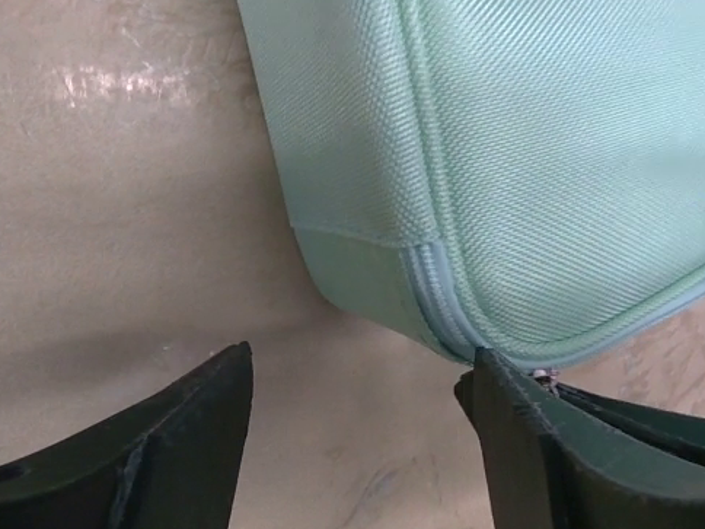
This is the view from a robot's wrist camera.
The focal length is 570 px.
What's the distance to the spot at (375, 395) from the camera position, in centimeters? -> About 24.7 centimeters.
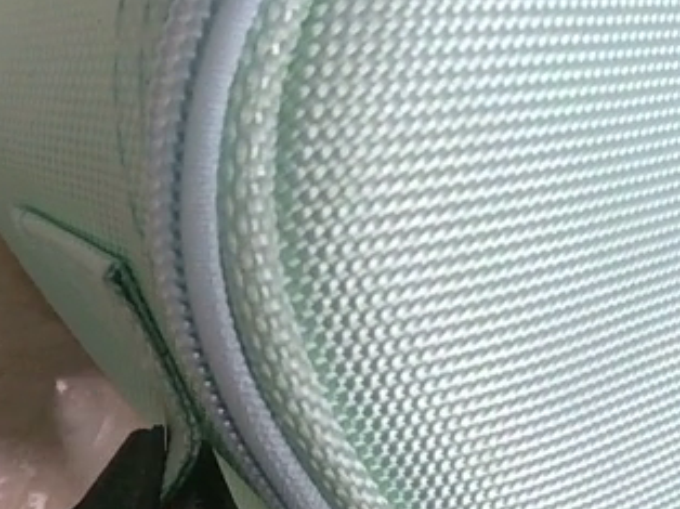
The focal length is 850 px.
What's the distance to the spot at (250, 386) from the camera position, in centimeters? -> About 7.8 centimeters.
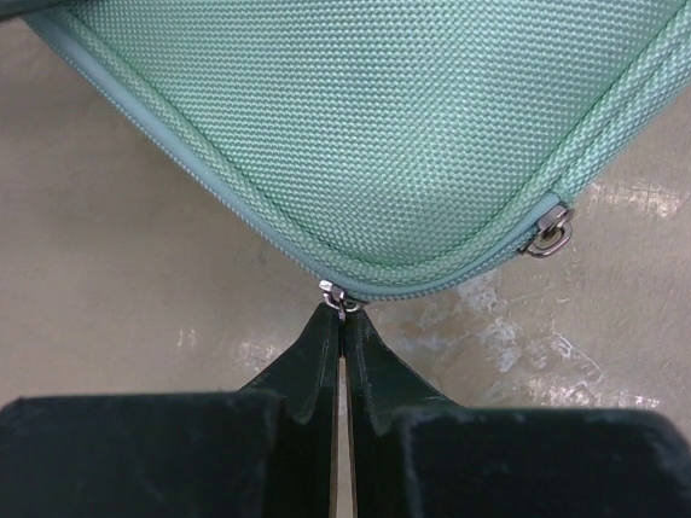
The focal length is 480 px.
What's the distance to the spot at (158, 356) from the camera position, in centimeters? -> About 22.3 centimeters.
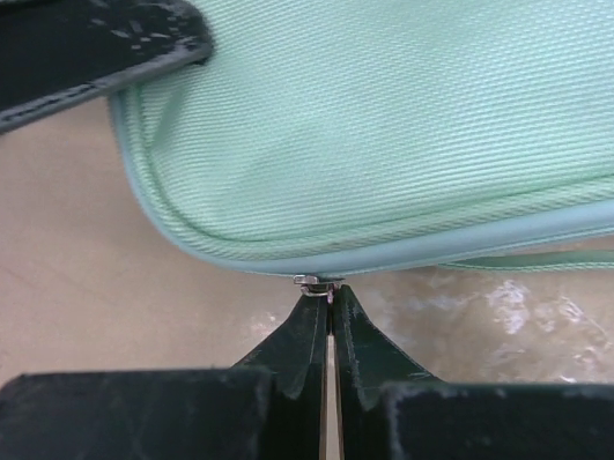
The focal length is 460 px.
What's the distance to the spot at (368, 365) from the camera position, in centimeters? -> About 8.0 centimeters.
